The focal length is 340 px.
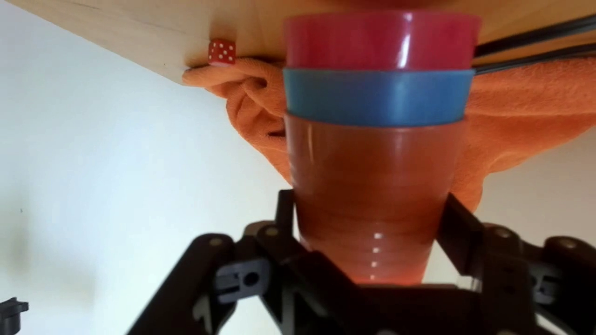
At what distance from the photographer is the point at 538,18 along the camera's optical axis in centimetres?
15.6

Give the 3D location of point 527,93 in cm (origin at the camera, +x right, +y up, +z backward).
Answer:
(15.6, 5.2, -23.5)

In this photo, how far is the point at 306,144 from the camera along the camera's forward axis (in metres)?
0.13

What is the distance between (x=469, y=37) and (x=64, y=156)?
62.1cm

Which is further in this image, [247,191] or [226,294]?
[247,191]

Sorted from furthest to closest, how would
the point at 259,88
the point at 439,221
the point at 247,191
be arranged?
1. the point at 247,191
2. the point at 259,88
3. the point at 439,221

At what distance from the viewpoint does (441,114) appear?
0.11 m

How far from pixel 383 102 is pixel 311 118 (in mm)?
26

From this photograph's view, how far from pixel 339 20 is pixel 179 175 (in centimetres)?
54.1

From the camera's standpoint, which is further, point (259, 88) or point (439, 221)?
point (259, 88)

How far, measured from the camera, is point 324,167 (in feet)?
0.41

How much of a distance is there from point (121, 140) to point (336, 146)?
0.53 metres

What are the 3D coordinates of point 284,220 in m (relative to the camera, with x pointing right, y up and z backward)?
(-0.006, -0.019, -0.128)

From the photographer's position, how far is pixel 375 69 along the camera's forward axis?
103mm

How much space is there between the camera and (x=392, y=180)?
0.390 feet

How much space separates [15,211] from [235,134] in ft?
1.27

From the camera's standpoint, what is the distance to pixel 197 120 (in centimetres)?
55.9

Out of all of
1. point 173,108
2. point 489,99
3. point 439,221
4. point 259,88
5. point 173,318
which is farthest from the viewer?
point 173,108

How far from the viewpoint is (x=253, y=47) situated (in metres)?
0.26

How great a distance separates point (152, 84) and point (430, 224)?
50.2 cm

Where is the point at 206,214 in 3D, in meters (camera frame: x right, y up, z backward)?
(-0.170, -0.083, -0.618)

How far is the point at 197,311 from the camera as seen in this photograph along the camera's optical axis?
8.6 cm

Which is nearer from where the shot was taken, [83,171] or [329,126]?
[329,126]
